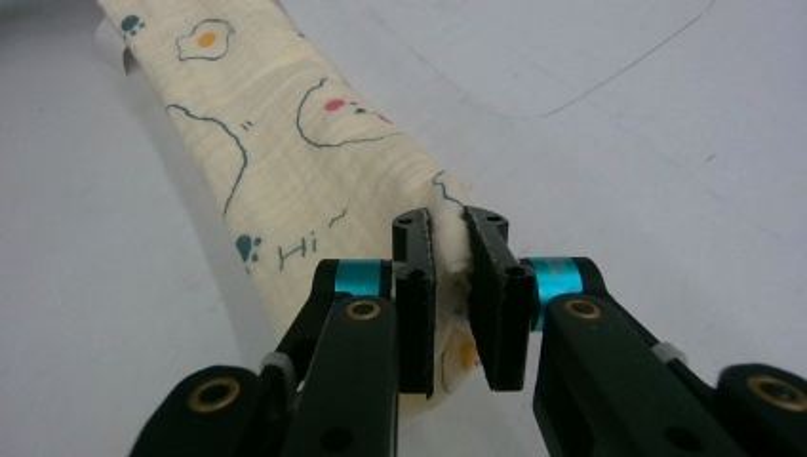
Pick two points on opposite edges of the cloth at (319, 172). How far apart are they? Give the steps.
Real size ≈ 7.4 cm
Endpoints: (227, 222), (400, 130)
Apparent size = √((400 − 227)² + (222 − 130)²) = 196 px
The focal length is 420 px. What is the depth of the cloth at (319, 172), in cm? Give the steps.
Distance = focal length × real size ÷ apparent size = 420 × 7.4 ÷ 196 = 15.9 cm
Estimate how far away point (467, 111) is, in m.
0.19
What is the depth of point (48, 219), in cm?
19.3
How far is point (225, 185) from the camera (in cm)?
16.6
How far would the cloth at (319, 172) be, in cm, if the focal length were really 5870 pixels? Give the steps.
Distance = focal length × real size ÷ apparent size = 5870 × 7.4 ÷ 196 = 221.6 cm
